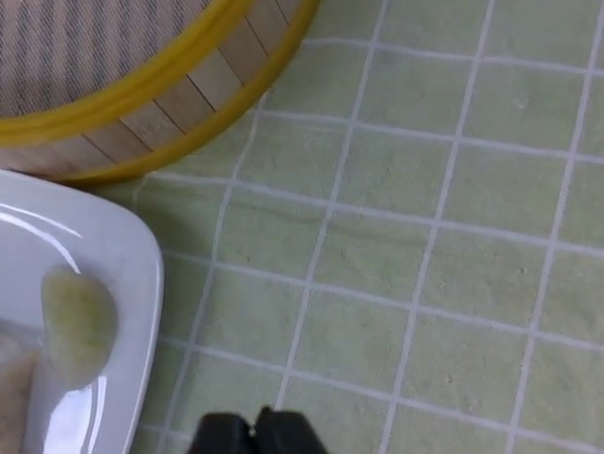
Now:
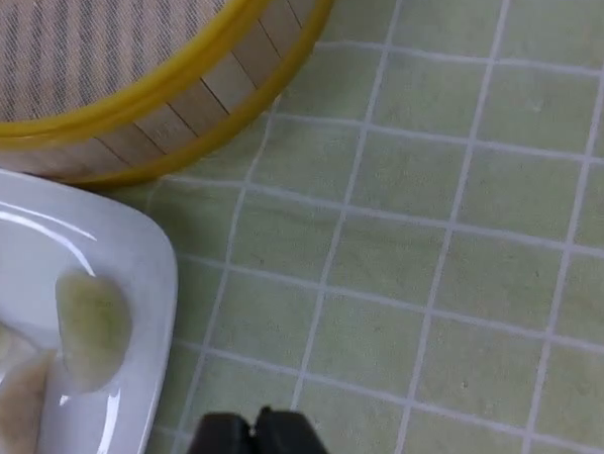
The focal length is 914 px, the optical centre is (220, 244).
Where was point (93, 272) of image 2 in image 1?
[79, 269]
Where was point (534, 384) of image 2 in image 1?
[519, 380]
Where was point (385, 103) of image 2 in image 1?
[371, 100]
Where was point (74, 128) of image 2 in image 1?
[59, 125]
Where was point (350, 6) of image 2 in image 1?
[337, 3]
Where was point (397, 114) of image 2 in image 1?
[383, 111]
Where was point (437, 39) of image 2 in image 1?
[423, 37]
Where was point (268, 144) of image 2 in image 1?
[254, 141]
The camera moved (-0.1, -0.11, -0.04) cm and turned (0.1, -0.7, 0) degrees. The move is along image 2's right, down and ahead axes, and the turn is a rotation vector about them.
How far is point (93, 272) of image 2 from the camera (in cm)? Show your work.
In image 1: (79, 269)
Lens distortion: small
With the camera's turn undone = (79, 269) rotated by (-0.1, 0.7, 0) degrees = (90, 271)
Parallax in x = 90 - 93 = -3 px, too small to triangulate
Depth by eye ~ 44.0 cm
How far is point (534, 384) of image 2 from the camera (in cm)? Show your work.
In image 1: (519, 380)
Lens distortion: small
With the camera's turn undone = (519, 380) rotated by (-0.1, 0.7, 0) degrees = (531, 382)
Parallax in x = 531 - 534 = -3 px, too small to triangulate
Depth by eye ~ 37.1 cm
